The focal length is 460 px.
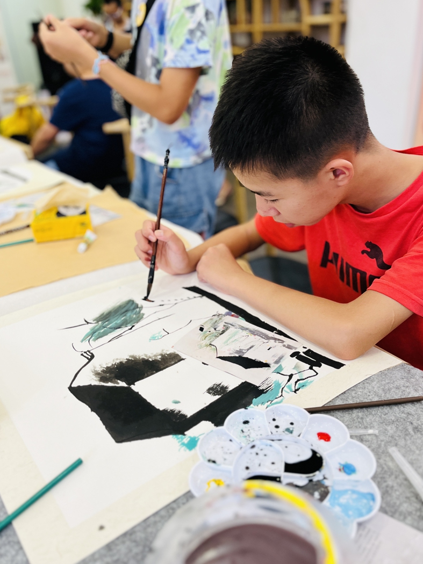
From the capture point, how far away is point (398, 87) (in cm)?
260

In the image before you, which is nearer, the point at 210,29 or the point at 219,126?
the point at 219,126

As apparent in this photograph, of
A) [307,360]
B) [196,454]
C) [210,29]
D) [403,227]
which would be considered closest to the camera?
[196,454]

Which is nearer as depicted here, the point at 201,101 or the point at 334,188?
the point at 334,188

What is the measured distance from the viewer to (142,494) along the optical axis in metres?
0.46

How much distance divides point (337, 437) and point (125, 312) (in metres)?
0.42

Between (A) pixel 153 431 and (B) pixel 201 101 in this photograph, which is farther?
(B) pixel 201 101

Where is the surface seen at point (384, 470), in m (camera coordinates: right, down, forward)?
(0.18, 0.19, 0.46)

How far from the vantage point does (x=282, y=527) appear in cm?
34

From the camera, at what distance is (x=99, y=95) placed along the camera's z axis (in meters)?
2.52

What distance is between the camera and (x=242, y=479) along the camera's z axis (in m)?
0.45

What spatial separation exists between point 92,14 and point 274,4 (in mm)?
2540

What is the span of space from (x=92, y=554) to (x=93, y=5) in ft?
16.4

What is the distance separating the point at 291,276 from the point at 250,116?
4.18 ft

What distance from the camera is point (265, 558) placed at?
334 millimetres

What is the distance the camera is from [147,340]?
27.9 inches

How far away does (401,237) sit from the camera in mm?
760

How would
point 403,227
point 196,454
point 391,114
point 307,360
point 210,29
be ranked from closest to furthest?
1. point 196,454
2. point 307,360
3. point 403,227
4. point 210,29
5. point 391,114

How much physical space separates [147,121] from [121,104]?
10.0 inches

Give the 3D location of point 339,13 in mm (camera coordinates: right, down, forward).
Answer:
(777, -1631, 2799)

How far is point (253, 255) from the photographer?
101 inches

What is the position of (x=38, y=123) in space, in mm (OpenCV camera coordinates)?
(-1289, -1186, 3477)

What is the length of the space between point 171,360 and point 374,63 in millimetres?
2658
